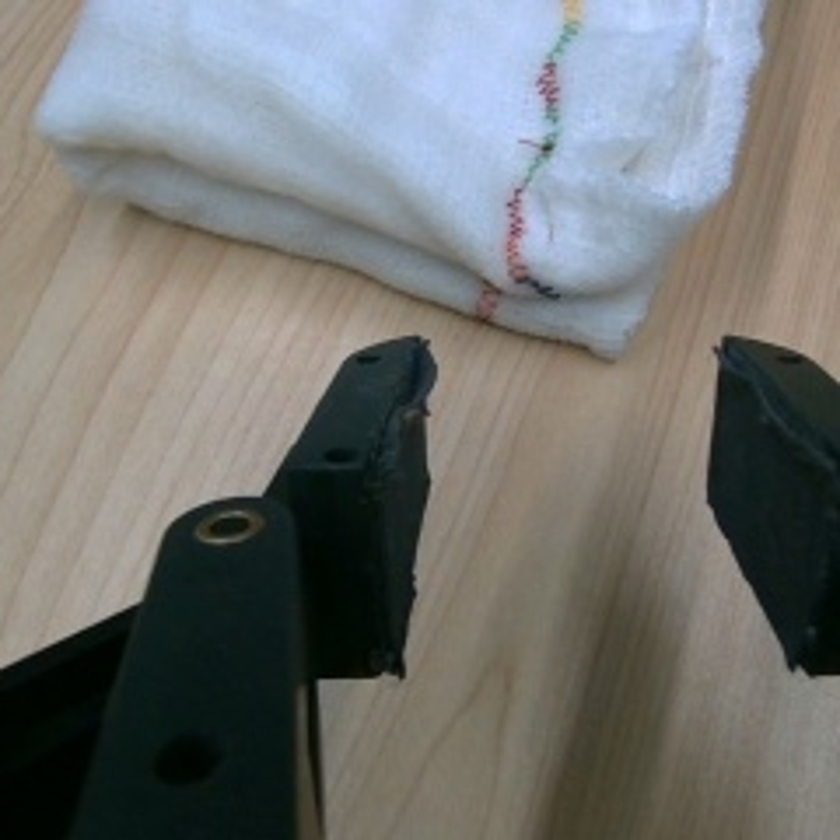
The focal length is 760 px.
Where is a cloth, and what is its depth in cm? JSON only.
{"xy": [467, 148], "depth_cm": 13.9}
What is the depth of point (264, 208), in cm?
15.6
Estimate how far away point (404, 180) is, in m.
0.139
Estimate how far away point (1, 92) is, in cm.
18.6
